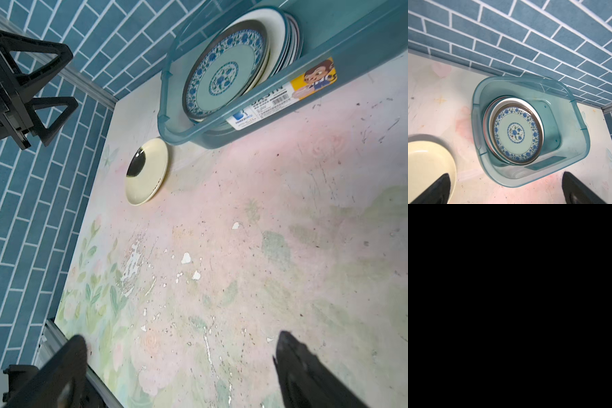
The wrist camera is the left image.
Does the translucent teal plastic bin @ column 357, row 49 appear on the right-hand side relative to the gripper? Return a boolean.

true

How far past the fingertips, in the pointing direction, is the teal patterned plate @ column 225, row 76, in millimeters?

356

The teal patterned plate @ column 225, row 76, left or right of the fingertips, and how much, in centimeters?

7.8 right

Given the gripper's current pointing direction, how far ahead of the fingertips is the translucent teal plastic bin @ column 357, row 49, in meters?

0.209

